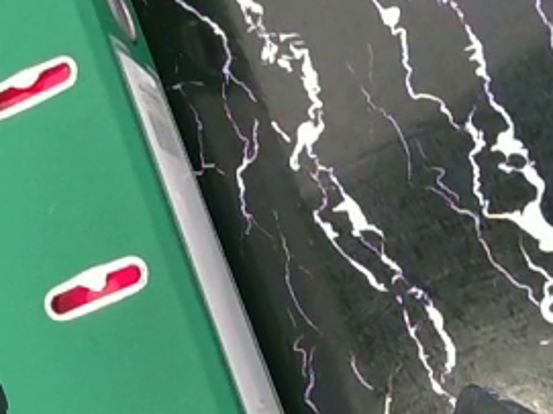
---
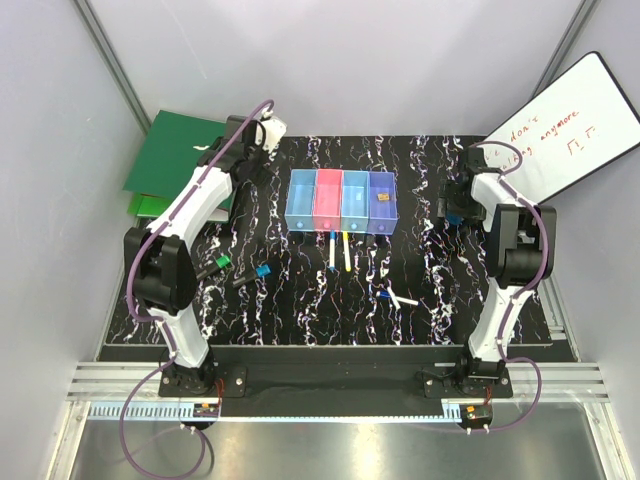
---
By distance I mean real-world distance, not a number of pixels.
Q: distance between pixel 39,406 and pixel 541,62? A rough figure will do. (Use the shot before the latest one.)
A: ~22 cm
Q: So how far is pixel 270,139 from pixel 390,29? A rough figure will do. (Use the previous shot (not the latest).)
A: ~7 cm
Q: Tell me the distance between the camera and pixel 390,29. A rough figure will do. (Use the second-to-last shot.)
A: ~33 cm
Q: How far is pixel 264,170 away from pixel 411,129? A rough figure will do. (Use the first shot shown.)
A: ~7 cm
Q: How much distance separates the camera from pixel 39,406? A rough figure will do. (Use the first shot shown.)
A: ~28 cm
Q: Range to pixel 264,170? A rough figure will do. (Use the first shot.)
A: ~35 cm
